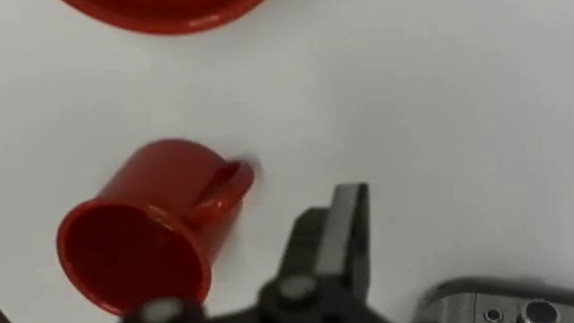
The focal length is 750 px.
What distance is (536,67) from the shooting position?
16.61 inches

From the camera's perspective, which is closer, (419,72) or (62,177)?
(419,72)

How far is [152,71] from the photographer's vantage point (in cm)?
49.8

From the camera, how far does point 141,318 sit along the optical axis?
0.113 meters

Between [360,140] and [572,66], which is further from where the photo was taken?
[360,140]

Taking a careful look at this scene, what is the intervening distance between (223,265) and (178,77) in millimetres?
145

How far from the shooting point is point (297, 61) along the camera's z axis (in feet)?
1.523

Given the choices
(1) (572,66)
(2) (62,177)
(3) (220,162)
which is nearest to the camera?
(1) (572,66)

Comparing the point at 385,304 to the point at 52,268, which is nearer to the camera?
the point at 385,304

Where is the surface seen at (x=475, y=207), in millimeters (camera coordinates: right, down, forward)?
(122, 31, 480)

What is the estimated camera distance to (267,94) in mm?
482

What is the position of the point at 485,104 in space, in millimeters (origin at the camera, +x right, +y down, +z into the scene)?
(119, -35, 442)

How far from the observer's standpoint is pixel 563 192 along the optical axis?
457 millimetres

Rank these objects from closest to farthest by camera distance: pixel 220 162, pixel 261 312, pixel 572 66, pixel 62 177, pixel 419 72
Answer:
pixel 261 312, pixel 572 66, pixel 419 72, pixel 220 162, pixel 62 177

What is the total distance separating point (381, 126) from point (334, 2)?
0.084 metres

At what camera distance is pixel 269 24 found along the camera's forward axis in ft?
1.500

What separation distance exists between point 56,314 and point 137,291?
152 millimetres

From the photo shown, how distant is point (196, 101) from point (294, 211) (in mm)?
98

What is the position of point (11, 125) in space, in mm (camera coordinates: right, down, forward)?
(-181, -25, 551)

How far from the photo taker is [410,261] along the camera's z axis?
515mm

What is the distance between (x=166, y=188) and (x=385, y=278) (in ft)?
0.538

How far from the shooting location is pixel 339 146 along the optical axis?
1.592 ft

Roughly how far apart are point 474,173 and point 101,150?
0.824 feet
